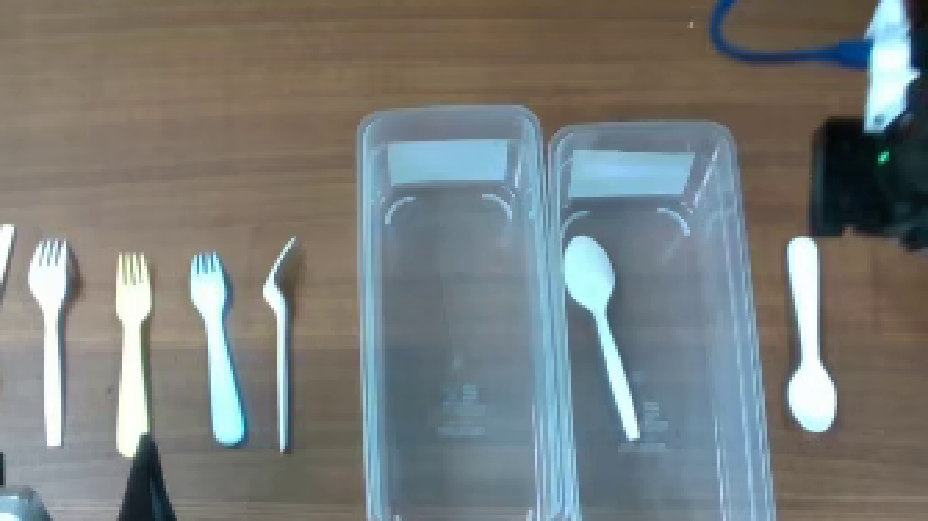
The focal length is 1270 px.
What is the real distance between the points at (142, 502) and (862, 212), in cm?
46.1
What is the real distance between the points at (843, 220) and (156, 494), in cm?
44.4
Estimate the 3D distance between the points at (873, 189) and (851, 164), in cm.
2.5
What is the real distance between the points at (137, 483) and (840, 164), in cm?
46.0
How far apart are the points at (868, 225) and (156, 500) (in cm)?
45.8
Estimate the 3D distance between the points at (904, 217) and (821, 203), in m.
0.049
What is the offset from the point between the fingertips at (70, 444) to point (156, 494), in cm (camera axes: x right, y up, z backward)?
5.4, -2.9, 1.3
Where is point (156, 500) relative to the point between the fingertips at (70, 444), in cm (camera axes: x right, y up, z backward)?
5.4, -3.2, 1.3
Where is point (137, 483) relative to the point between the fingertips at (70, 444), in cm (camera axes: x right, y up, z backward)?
4.9, -2.1, 4.1
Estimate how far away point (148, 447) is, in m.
0.733
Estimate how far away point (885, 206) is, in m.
0.758
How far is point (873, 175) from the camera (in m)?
0.750
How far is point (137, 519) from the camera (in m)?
0.689
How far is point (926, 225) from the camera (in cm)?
77.0
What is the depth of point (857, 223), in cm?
76.9
